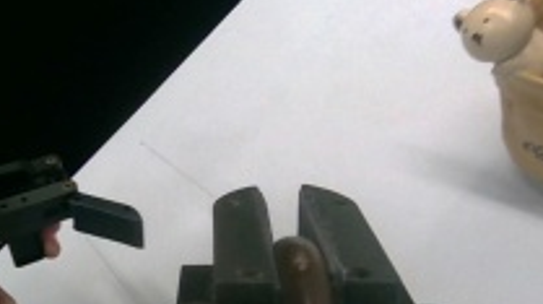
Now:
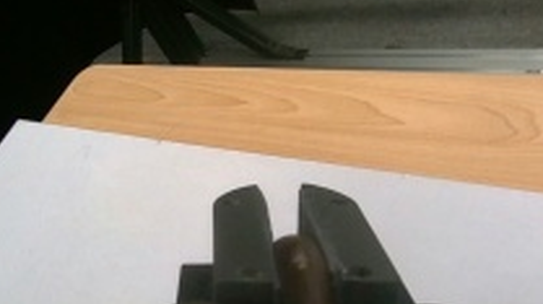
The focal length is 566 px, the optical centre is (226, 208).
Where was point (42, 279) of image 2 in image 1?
[343, 38]
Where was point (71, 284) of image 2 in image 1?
[374, 39]
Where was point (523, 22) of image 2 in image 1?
out of view
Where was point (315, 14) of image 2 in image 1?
out of view
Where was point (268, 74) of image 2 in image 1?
out of view
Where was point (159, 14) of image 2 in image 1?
out of view
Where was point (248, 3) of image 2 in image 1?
out of view
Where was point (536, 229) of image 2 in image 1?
out of view
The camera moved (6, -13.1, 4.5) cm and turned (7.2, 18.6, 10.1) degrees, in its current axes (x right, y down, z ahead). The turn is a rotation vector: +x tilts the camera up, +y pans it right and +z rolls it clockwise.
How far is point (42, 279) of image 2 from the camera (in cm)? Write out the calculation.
Same point in image 1: (343, 38)
Lens distortion: small
Corrected for the turn = (343, 38) rotated by (-7.2, -18.6, -10.1) degrees = (133, 113)
Shift in y = 113 - 279 = -166 px
Pixels from centre = 113 - 208 = -95 px
Depth = (focal length · move down - pixels from centre · move ahead) / shift = (566 · (-13.1) - (-95) · 4.5) / (-166) = (-7414.6 - (-427.5)) / (-166) = -6987.1 / (-166) = 42.1 cm
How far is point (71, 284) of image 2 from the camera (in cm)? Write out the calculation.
Same point in image 1: (374, 39)
Lens distortion: small
Corrected for the turn = (374, 39) rotated by (-7.2, -18.6, -10.1) degrees = (162, 111)
Shift in y = 111 - 284 = -173 px
Pixels from centre = 111 - 208 = -97 px
Depth = (focal length · move down - pixels from centre · move ahead) / shift = (566 · (-13.1) - (-97) · 4.5) / (-173) = (-7414.6 - (-436.5)) / (-173) = -6978.1 / (-173) = 40.3 cm
